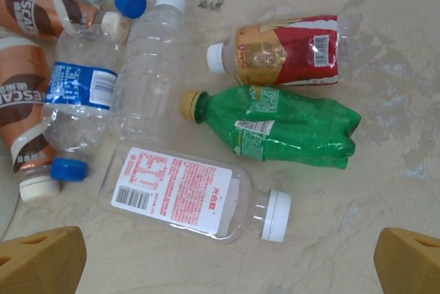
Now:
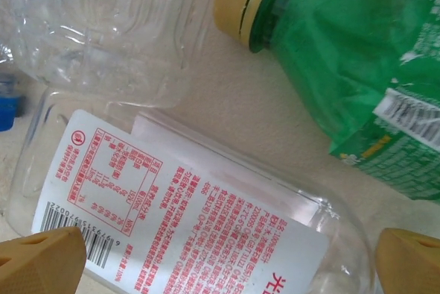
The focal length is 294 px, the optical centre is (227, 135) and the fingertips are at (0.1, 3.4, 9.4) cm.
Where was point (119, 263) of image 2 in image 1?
[152, 203]
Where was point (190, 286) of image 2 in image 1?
[183, 202]
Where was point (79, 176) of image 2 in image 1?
[134, 171]
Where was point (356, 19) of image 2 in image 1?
[230, 104]
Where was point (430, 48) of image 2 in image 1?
[254, 108]
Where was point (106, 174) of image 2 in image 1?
[145, 168]
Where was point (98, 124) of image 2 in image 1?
[141, 150]
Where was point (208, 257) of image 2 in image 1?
[188, 188]
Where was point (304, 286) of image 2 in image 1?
[226, 189]
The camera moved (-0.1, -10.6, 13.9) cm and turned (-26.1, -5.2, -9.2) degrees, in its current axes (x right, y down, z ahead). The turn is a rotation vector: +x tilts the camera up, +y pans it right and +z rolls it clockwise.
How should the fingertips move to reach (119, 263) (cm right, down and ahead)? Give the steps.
In image 1: (152, 203)
Lens distortion: small
Without the rotation = (152, 203) rotated by (26.1, 5.2, 9.2) degrees = (181, 56)
Parallax in y = 56 - 263 = -207 px
Pixels from centre = 56 - 135 = -79 px
Depth = (focal length * move down - pixels from centre * move ahead) / parallax = (294 * (-10.6) - (-79) * 13.9) / (-207) = (-3116.4 - (-1098.1)) / (-207) = -2018.3 / (-207) = 9.8 cm
Right of the camera = (x - centre x) * depth / focal length = (119 - 227) * 9.8 / 294 = -3.6 cm
Down from the camera = (y - centre y) * depth / focal length = (263 - 135) * 9.8 / 294 = 4.3 cm
Offset = (right, down, depth) - fingertips = (-3.6, 4.3, 9.8) - (0.1, 3.4, 9.4) = (-3.7, 0.9, 0.4) cm
If I closed now, would that point be between the fingertips? maybe
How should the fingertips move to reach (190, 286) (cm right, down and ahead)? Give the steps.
In image 1: (183, 202)
Lens distortion: small
Without the rotation = (183, 202) rotated by (26.1, 5.2, 9.2) degrees = (211, 60)
Parallax in y = 60 - 286 = -226 px
Pixels from centre = 60 - 135 = -75 px
Depth = (focal length * move down - pixels from centre * move ahead) / parallax = (294 * (-10.6) - (-75) * 13.9) / (-226) = (-3116.4 - (-1042.5)) / (-226) = -2073.9 / (-226) = 9.2 cm
Right of the camera = (x - centre x) * depth / focal length = (190 - 227) * 9.2 / 294 = -1.2 cm
Down from the camera = (y - centre y) * depth / focal length = (286 - 135) * 9.2 / 294 = 4.7 cm
Offset = (right, down, depth) - fingertips = (-1.2, 4.7, 9.2) - (0.1, 3.4, 9.4) = (-1.3, 1.3, -0.2) cm
If I closed now, would that point be between the fingertips? maybe
